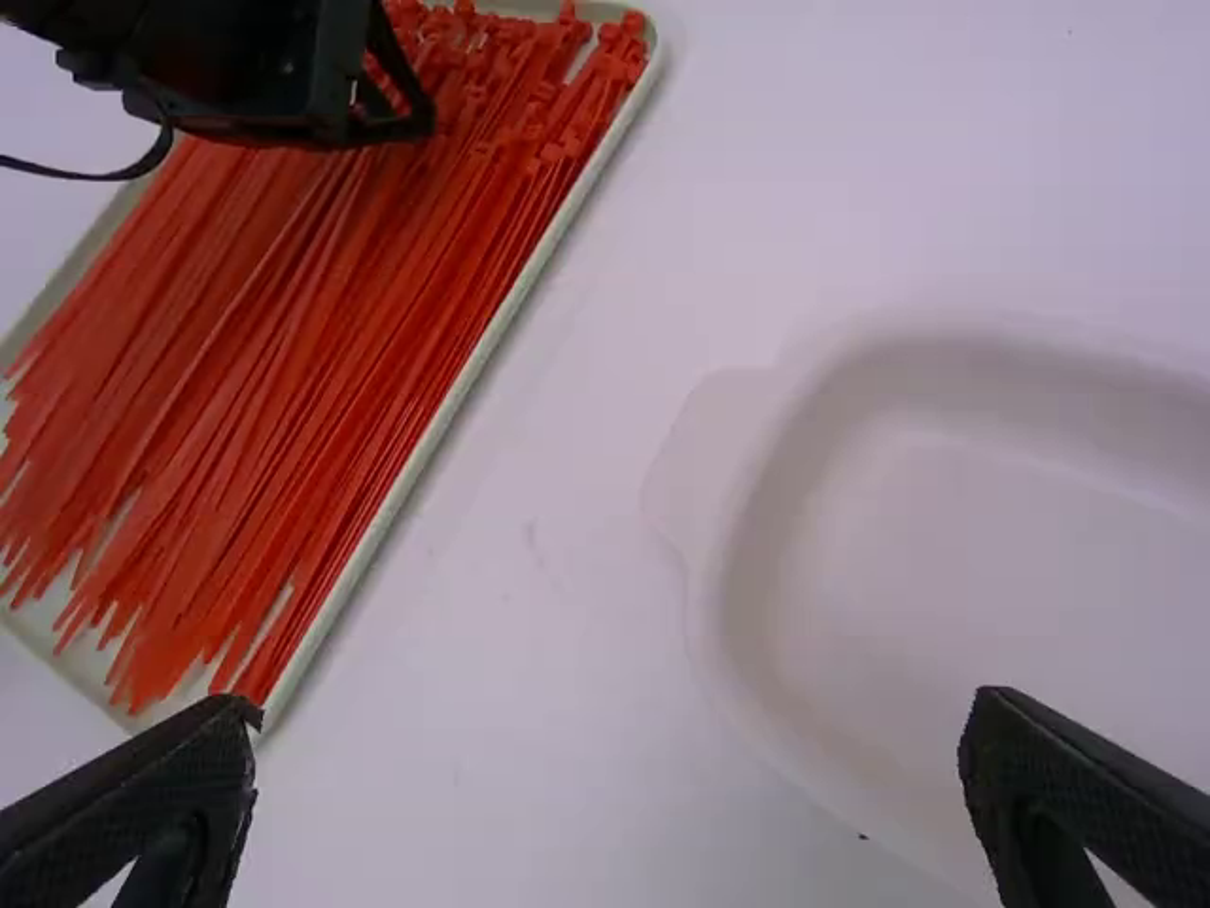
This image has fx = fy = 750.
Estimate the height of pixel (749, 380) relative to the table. ~4.2 centimeters
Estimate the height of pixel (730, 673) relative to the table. ~4.2 centimeters
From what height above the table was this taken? ~24.6 centimeters
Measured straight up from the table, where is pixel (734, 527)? ~4.1 centimeters
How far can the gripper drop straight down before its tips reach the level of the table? ~14.8 centimeters
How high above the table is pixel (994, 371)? ~2.8 centimeters
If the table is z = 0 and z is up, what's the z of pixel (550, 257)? ~0.0 centimeters
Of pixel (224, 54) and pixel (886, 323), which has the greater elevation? Pixel (224, 54)
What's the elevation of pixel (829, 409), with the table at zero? ~2.8 centimeters
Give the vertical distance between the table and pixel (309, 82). ~9.9 centimeters
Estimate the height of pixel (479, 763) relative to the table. ~0.0 centimeters
